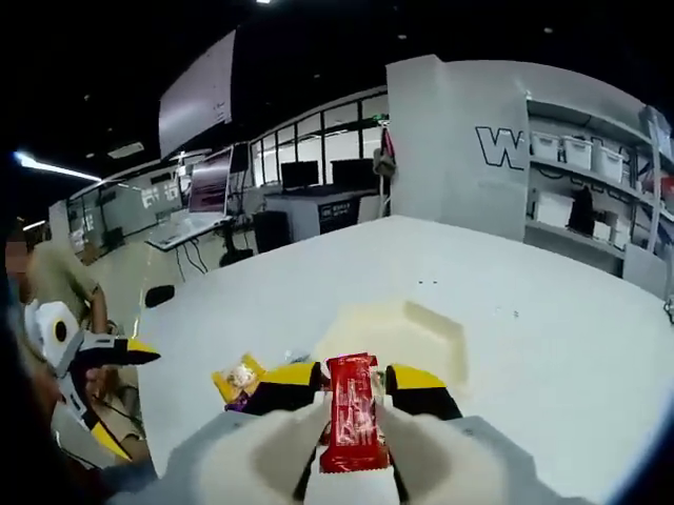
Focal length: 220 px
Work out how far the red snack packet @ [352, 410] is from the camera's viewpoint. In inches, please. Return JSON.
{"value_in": 4.0}
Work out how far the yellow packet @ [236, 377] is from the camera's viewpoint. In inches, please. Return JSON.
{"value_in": 9.5}
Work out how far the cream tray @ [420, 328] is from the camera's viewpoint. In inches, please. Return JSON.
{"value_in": 13.3}
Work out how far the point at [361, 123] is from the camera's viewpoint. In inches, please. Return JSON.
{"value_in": 129.2}
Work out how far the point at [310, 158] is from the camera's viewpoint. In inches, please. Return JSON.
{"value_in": 168.9}
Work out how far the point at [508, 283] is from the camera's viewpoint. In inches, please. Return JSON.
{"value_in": 18.2}
